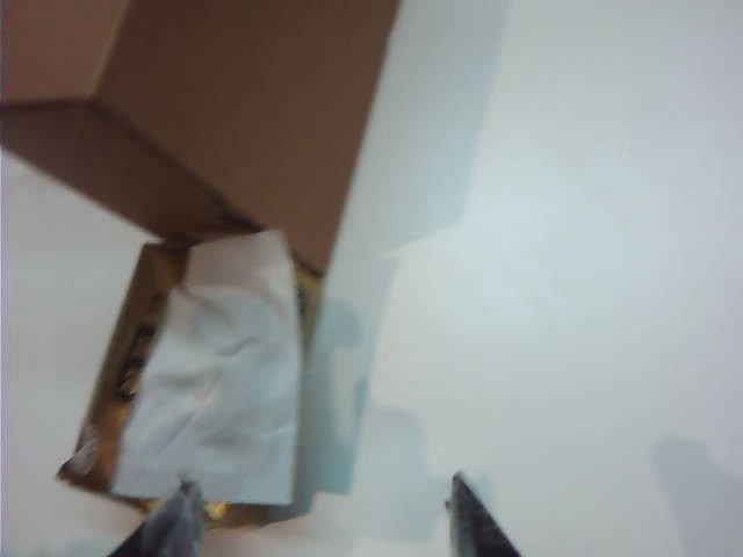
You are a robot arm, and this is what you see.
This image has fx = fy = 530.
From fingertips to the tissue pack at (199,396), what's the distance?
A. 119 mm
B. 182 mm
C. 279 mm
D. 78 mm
B. 182 mm

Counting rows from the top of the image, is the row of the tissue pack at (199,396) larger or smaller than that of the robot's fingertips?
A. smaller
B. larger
A. smaller

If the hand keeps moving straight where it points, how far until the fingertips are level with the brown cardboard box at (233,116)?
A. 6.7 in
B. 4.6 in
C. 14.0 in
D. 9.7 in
A. 6.7 in

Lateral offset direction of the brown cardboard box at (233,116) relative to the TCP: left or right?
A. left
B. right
A. left

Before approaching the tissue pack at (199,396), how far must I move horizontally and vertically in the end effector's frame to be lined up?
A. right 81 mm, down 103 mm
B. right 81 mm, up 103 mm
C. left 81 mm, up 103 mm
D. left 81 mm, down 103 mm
D. left 81 mm, down 103 mm

